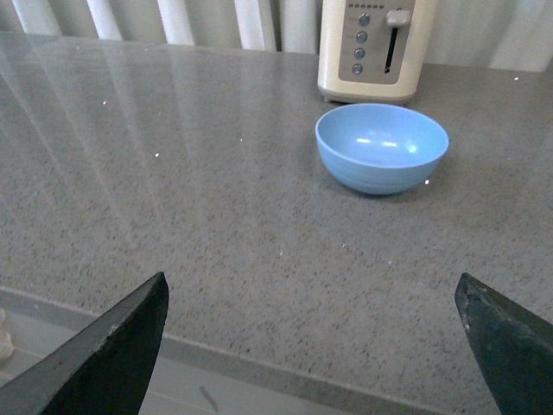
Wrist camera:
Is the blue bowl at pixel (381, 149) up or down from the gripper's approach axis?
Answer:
down
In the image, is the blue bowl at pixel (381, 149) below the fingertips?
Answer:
no
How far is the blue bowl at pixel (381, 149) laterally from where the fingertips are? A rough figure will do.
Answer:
right by 12 centimetres
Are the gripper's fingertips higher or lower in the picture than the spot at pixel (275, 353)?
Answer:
higher
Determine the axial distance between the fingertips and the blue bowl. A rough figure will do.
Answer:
~31 centimetres
